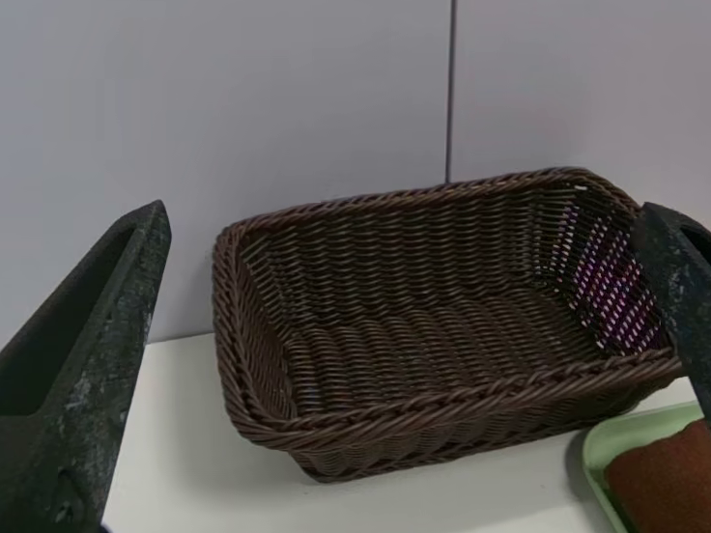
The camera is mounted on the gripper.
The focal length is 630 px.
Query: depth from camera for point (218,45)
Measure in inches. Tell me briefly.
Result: Looks like 14.9 in.
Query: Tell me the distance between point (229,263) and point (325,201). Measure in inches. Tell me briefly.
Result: roughly 3.5 in
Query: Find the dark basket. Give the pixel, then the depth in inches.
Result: (410,416), 12.8 in
